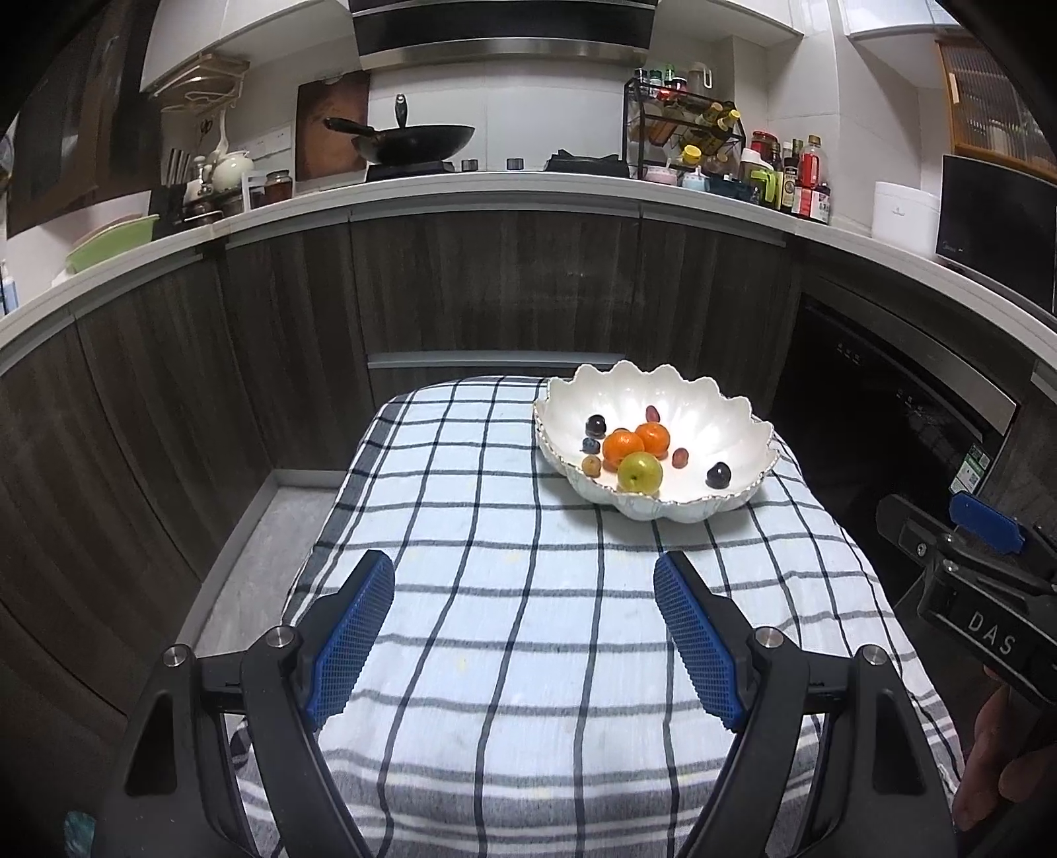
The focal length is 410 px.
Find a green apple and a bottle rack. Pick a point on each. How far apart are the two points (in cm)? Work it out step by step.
Green apple: at (639, 472), depth ≈ 39.3 cm
Bottle rack: at (688, 132), depth ≈ 85.7 cm
Offset across the image ≈ 103.2 cm
Depth offset = 85.7 − 39.3 = 46.4 cm
Straight-line distance = √(offset across the image² + depth offset²) = √(103.2² + 46.4²) = 113.2 cm
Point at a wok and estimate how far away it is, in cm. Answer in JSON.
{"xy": [410, 142], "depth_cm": 74.4}
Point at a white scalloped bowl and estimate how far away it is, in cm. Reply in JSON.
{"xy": [701, 413], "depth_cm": 51.0}
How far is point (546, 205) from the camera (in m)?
0.685
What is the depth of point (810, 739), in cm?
18.5
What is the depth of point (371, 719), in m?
0.223
